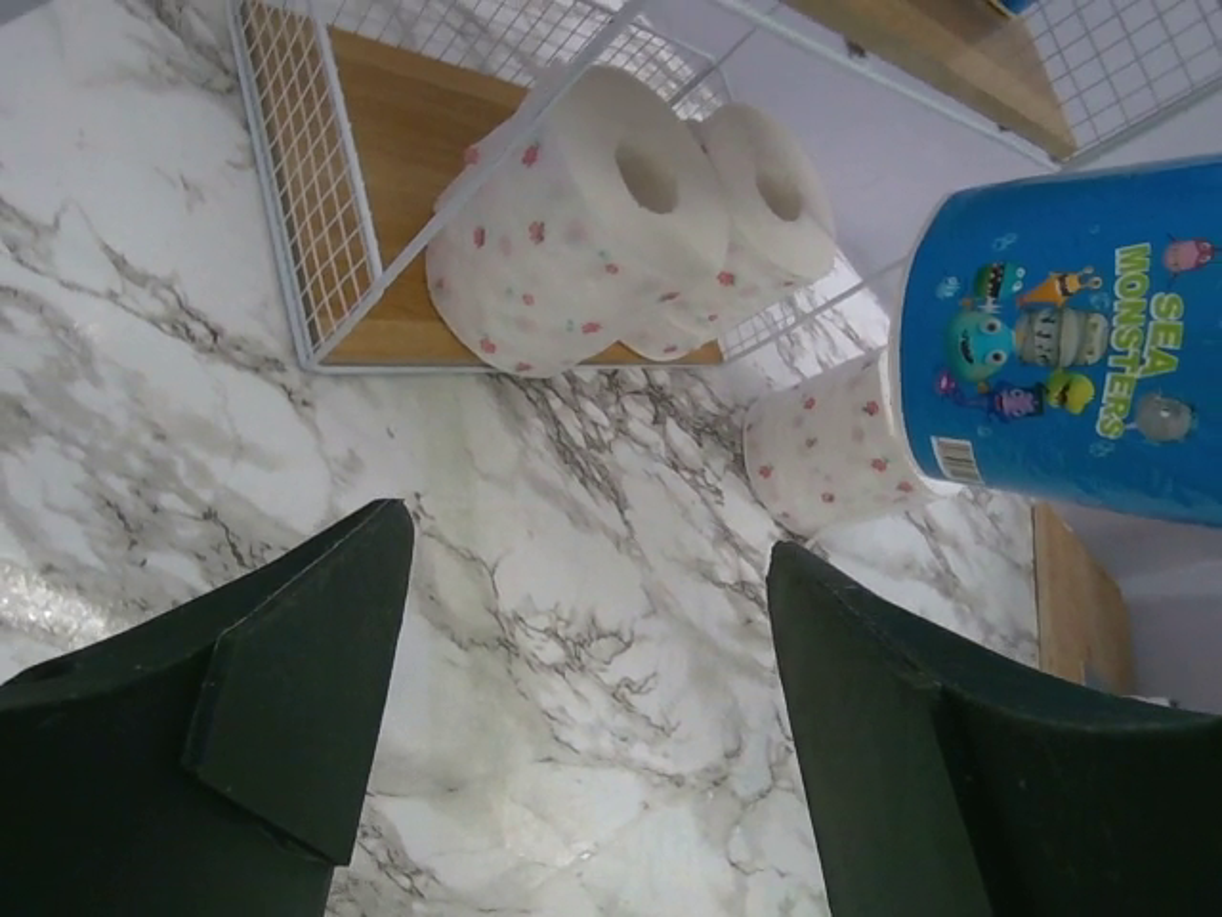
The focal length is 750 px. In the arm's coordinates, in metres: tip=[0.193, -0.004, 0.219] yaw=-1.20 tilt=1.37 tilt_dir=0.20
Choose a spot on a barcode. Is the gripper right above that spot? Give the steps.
Barcode: pixel (957, 457)
Going straight down, the gripper lands at: (270, 684)
Error right in the image ~ 0.147 m
Error up in the image ~ 0.062 m
Image right, in the arm's axes = (cos(yaw), sin(yaw)) = (cos(-1.20), sin(-1.20)) = (0.362, -0.932)
Image up, in the arm's axes = (-sin(yaw), cos(yaw)) = (0.932, 0.362)
Move = error right * image right + error up * image up = 0.147 * (0.362, -0.932) + 0.062 * (0.932, 0.362) = (0.111, -0.115) m
New position = tip + move = (0.193, -0.004) + (0.111, -0.115) = (0.304, -0.119) m
Length of the move = sqrt(0.111**2 + (-0.115)**2) = 0.160 m
Lined up (within 0.02 m)? 0.160 >= 0.02, so no
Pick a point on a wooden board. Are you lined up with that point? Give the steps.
Wooden board: pixel (965, 48)
Going straight down, the gripper lands at: (270, 684)
Error right in the image ~ 0.143 m
Error up in the image ~ 0.222 m
Image right, in the arm's axes = (cos(yaw), sin(yaw)) = (cos(-1.20), sin(-1.20)) = (0.362, -0.932)
Image up, in the arm's axes = (-sin(yaw), cos(yaw)) = (0.932, 0.362)
Move = error right * image right + error up * image up = 0.143 * (0.362, -0.932) + 0.222 * (0.932, 0.362) = (0.259, -0.053) m
New position = tip + move = (0.193, -0.004) + (0.259, -0.053) = (0.452, -0.057) m
Length of the move = sqrt(0.259**2 + (-0.053)**2) = 0.264 m
Lined up (within 0.02 m)? 0.264 >= 0.02, so no
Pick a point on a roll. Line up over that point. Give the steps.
Roll: pixel (825, 449)
Going straight down, the gripper lands at: (270, 684)
Error right in the image ~ 0.301 m
Error up in the image ~ 0.169 m
Image right, in the arm's axes = (cos(yaw), sin(yaw)) = (cos(-1.20), sin(-1.20)) = (0.362, -0.932)
Image up, in the arm's axes = (-sin(yaw), cos(yaw)) = (0.932, 0.362)
Move = error right * image right + error up * image up = 0.301 * (0.362, -0.932) + 0.169 * (0.932, 0.362) = (0.266, -0.219) m
New position = tip + move = (0.193, -0.004) + (0.266, -0.219) = (0.459, -0.223) m
Length of the move = sqrt(0.266**2 + (-0.219)**2) = 0.345 m
Lined up to begin with (within 0.02 m)? 0.345 >= 0.02, so no
